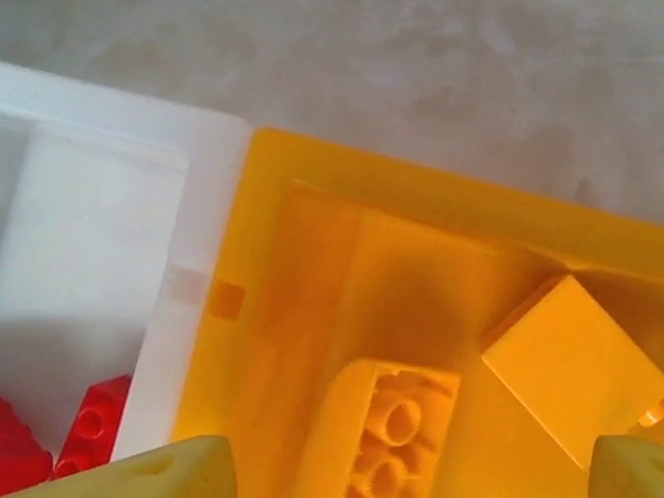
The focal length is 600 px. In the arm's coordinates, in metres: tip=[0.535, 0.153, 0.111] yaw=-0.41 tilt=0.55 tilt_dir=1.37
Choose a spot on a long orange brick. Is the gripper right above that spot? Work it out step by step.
Long orange brick: pixel (379, 469)
Where the gripper would land: (443, 395)
Error right in the image ≈ -0.015 m
Error up in the image ≈ -0.018 m
Image right, in the arm's axes = (cos(yaw), sin(yaw)) = (cos(-0.41), sin(-0.41)) = (0.917, -0.399)
Image up, in the arm's axes = (-sin(yaw), cos(yaw)) = (0.399, 0.917)
Move = error right × image right + error up × image up = -0.015 × (0.917, -0.399) + (-0.018) × (0.399, 0.917) = (-0.021, -0.011) m
Goal = tip + move = (0.535, 0.153) + (-0.021, -0.011) = (0.514, 0.142) m
Length of the move = √((-0.021)² + (-0.011)²) = 0.024 m
Lined up (within 0.02 m)? 0.024 ≥ 0.02, so no
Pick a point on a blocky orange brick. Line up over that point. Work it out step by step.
Blocky orange brick: pixel (577, 367)
Where the gripper would land: (443, 395)
Error right in the image ≈ 0.035 m
Error up in the image ≈ 0.008 m
Image right, in the arm's axes = (cos(yaw), sin(yaw)) = (cos(-0.41), sin(-0.41)) = (0.917, -0.399)
Image up, in the arm's axes = (-sin(yaw), cos(yaw)) = (0.399, 0.917)
Move = error right × image right + error up × image up = 0.035 × (0.917, -0.399) + 0.008 × (0.399, 0.917) = (0.035, -0.007) m
Goal = tip + move = (0.535, 0.153) + (0.035, -0.007) = (0.570, 0.146) m
Length of the move = √(0.035² + (-0.007)²) = 0.036 m
Lined up already (within 0.02 m)? 0.036 ≥ 0.02, so no
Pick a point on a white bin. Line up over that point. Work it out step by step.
White bin: pixel (74, 232)
Where the gripper would land: (443, 395)
Error right in the image ≈ -0.126 m
Error up in the image ≈ 0.048 m
Image right, in the arm's axes = (cos(yaw), sin(yaw)) = (cos(-0.41), sin(-0.41)) = (0.917, -0.399)
Image up, in the arm's axes = (-sin(yaw), cos(yaw)) = (0.399, 0.917)
Move = error right × image right + error up × image up = -0.126 × (0.917, -0.399) + 0.048 × (0.399, 0.917) = (-0.096, 0.094) m
Goal = tip + move = (0.535, 0.153) + (-0.096, 0.094) = (0.439, 0.247) m
Length of the move = √((-0.096)² + 0.094²) = 0.134 m
Lined up already (within 0.02 m)? 0.134 ≥ 0.02, so no
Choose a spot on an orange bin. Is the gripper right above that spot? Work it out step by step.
Orange bin: pixel (272, 324)
Where the gripper would land: (443, 395)
Error right in the image ≈ -0.034 m
Error up in the image ≈ 0.020 m
Image right, in the arm's axes = (cos(yaw), sin(yaw)) = (cos(-0.41), sin(-0.41)) = (0.917, -0.399)
Image up, in the arm's axes = (-sin(yaw), cos(yaw)) = (0.399, 0.917)
Move = error right × image right + error up × image up = -0.034 × (0.917, -0.399) + 0.020 × (0.399, 0.917) = (-0.023, 0.032) m
Goal = tip + move = (0.535, 0.153) + (-0.023, 0.032) = (0.512, 0.185) m
Length of the move = √((-0.023)² + 0.032²) = 0.039 m
Lined up (within 0.02 m)? 0.039 ≥ 0.02, so no
